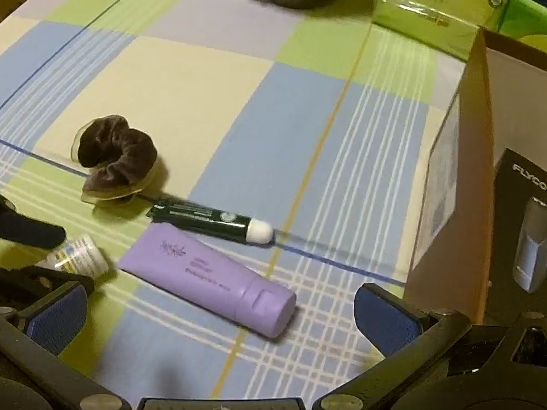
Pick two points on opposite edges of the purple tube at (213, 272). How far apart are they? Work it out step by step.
Real span: about 3.2 cm
Edges: (198, 304), (222, 254)
Span in the image = sqrt((222 - 198)^2 + (304 - 254)^2) = 55 px
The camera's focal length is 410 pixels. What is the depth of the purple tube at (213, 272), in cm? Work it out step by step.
Distance = focal length * real span / span in the image = 410 * 3.2 / 55 = 23.9 cm
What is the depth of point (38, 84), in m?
0.370
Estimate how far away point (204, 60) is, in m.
0.371
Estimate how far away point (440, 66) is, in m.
0.356
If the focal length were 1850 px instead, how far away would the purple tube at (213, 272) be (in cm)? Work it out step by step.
Distance = focal length * real span / span in the image = 1850 * 3.2 / 55 = 107.6 cm
